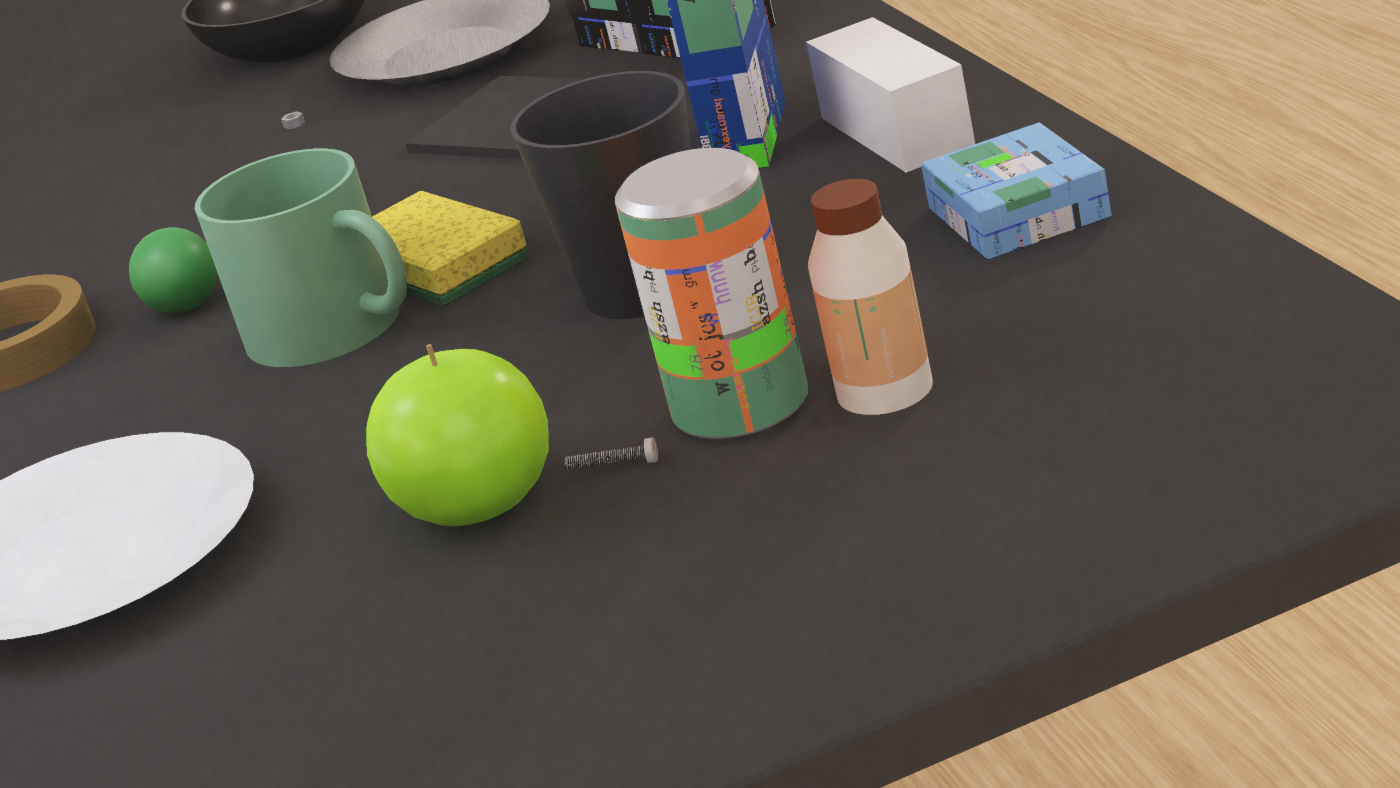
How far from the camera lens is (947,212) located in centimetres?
120.7

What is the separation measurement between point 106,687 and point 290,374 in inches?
10.63

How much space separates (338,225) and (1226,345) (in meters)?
0.46

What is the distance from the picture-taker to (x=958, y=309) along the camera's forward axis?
113.2 centimetres

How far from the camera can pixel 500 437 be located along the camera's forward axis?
1.02m

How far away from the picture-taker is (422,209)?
1.33 metres

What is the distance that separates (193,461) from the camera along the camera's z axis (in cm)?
114.1

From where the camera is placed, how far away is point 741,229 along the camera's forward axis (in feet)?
3.35

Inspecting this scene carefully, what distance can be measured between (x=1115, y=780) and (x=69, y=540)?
101.9 cm

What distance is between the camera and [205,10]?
67.95 inches

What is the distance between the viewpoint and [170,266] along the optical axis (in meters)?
1.30

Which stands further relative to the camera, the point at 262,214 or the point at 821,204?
the point at 262,214

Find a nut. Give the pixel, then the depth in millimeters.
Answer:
(293, 120), 1558 millimeters

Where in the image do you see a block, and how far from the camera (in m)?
(891, 93), 1.260 m

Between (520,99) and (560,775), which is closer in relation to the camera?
(560,775)

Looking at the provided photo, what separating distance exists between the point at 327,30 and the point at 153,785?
844 mm

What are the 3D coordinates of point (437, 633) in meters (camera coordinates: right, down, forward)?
(-0.111, 0.102, 0.984)

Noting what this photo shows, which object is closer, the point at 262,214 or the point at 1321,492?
the point at 1321,492

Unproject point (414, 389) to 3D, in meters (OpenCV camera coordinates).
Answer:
(-0.126, -0.002, 1.021)
